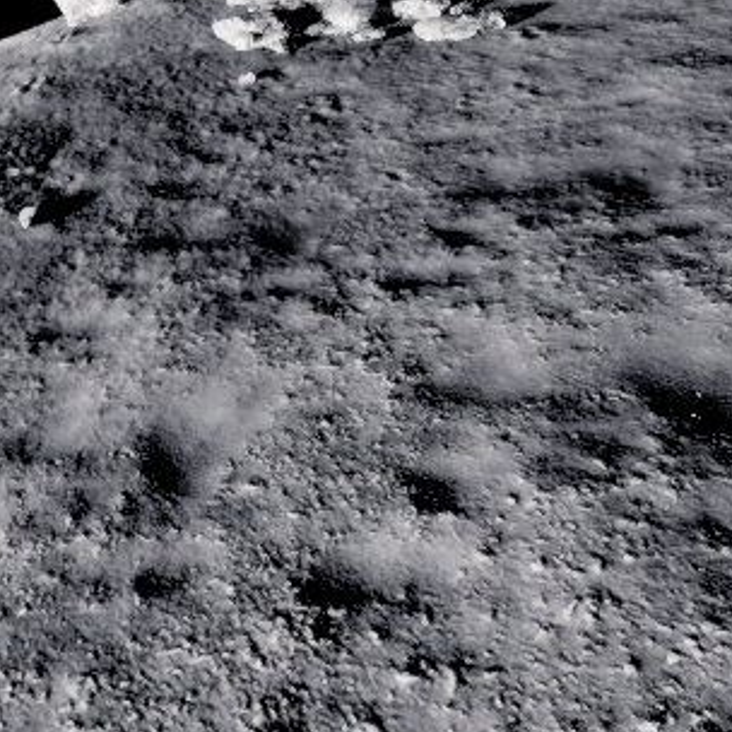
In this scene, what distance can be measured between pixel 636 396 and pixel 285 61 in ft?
43.6

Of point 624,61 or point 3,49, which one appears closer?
point 624,61

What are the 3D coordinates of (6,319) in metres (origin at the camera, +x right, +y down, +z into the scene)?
(-4.26, -0.46, 10.05)

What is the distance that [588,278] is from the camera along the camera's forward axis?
733 cm

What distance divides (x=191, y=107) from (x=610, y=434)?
41.5 ft

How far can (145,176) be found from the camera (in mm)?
13313

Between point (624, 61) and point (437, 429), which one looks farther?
point (624, 61)

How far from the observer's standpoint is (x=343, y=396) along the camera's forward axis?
6768mm

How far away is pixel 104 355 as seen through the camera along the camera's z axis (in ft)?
28.2

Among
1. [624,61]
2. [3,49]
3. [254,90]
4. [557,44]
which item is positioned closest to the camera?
[624,61]

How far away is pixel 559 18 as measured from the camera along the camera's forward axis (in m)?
15.5

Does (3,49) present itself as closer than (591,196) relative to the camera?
No

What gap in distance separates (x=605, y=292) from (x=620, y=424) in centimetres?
195

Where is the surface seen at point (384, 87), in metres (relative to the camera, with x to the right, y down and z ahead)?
(0.42, -4.69, 14.32)

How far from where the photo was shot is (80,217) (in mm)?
12421

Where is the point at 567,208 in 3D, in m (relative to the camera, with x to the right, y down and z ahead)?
(2.27, -1.70, 8.71)

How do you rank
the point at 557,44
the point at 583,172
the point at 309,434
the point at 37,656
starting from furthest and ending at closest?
the point at 557,44, the point at 583,172, the point at 309,434, the point at 37,656

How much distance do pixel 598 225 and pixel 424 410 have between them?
3296 mm

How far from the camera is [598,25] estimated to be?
47.7 ft

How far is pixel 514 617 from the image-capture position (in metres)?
4.21

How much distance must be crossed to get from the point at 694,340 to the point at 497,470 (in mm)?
2078

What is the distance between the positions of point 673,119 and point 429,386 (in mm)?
6077

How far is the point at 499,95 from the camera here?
12606 mm
